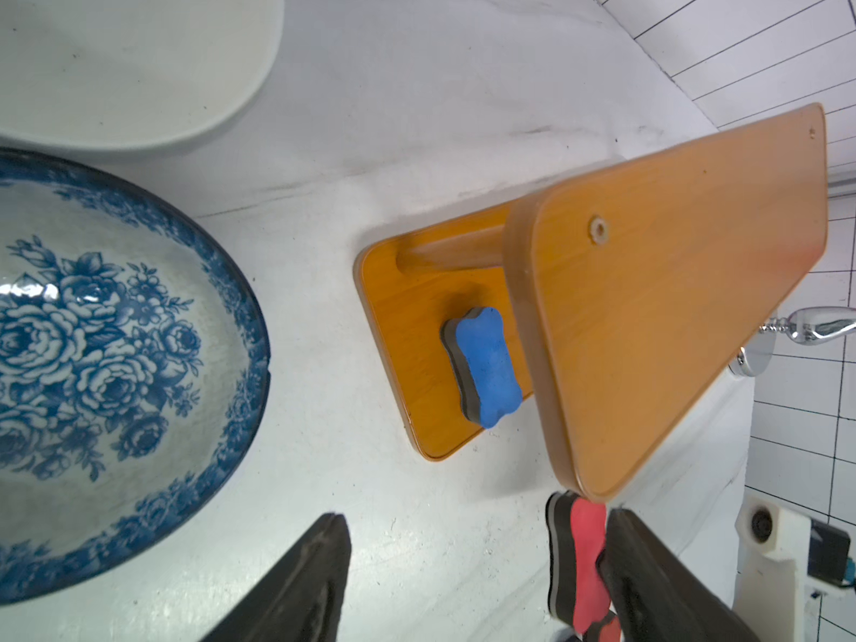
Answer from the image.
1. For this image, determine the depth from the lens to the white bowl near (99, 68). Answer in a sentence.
The white bowl near (99, 68) is at a depth of 14.6cm.
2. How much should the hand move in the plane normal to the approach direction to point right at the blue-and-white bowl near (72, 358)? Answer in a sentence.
In the plane perpendicular to the gripper's axis, the tool must move to align with the blue-and-white bowl near (72, 358) by 15.2cm left and 1.3cm up.
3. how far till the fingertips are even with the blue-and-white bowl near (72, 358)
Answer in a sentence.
The blue-and-white bowl near (72, 358) lies ahead of the gripper tips, along the gripper axis, by 5.6cm.
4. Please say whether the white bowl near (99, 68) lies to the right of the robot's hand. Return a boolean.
False
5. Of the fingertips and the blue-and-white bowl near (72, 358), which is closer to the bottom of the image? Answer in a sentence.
The fingertips are closer to the bottom edge than the blue-and-white bowl near (72, 358).
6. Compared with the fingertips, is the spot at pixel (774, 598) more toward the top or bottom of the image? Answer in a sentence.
The spot at pixel (774, 598) is closer to the bottom edge than the fingertips.
